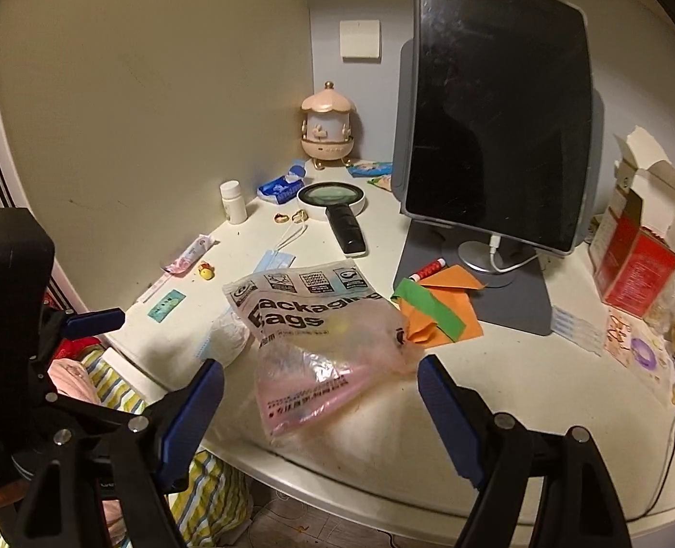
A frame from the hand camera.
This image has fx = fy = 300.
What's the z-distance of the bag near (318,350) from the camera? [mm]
It's about 201 millimetres away.

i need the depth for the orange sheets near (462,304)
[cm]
Roughly 29.3 centimetres from the viewpoint.

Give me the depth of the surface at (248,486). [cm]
Approximately 63.6 centimetres.

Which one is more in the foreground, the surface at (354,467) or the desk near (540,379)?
That's the surface at (354,467).

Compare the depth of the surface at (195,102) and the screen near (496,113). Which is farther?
Farther: the surface at (195,102)

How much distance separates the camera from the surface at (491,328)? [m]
About 0.277 metres.

